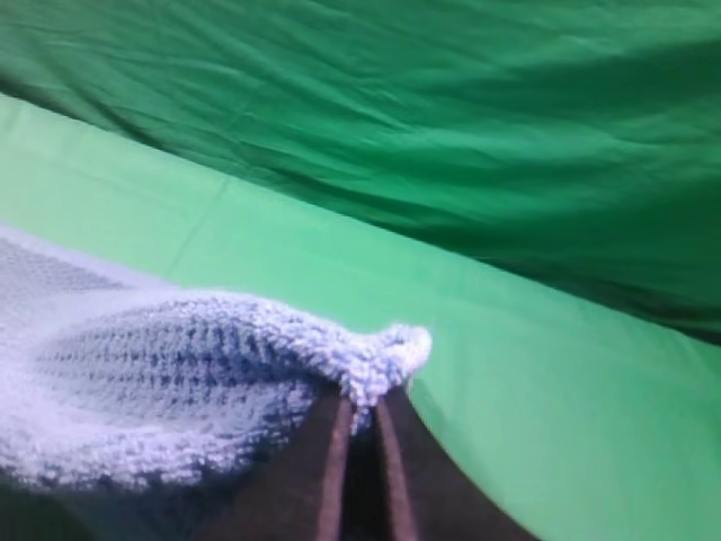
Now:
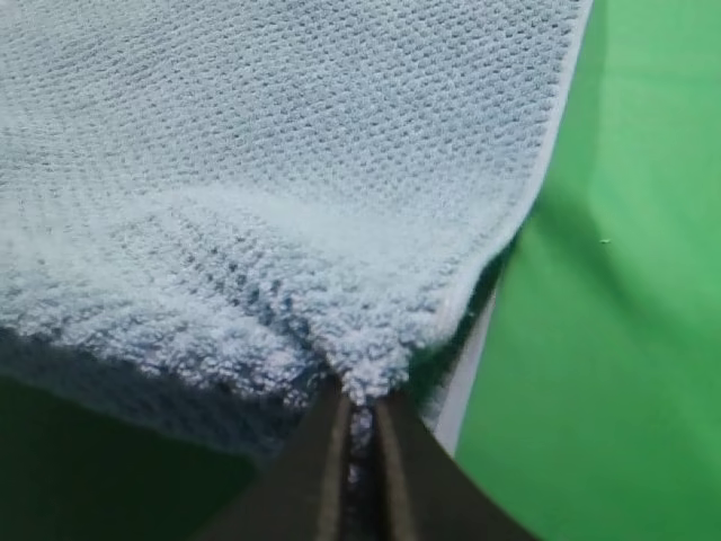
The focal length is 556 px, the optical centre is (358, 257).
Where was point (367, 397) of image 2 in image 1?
on the gripper
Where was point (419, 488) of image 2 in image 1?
on the gripper
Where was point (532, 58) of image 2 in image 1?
out of view
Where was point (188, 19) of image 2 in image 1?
out of view
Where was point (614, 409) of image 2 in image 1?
out of view
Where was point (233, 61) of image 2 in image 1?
out of view
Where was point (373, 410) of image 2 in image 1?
on the gripper
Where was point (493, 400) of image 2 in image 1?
out of view
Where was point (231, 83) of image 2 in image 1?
out of view
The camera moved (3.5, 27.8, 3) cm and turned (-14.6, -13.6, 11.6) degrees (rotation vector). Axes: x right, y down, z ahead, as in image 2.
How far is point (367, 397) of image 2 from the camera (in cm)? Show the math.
In image 1: it moves with the camera, so can't triangulate
Depth ≈ 11.1 cm
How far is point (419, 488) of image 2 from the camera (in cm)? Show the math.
In image 1: it moves with the camera, so can't triangulate
Depth ≈ 7.8 cm
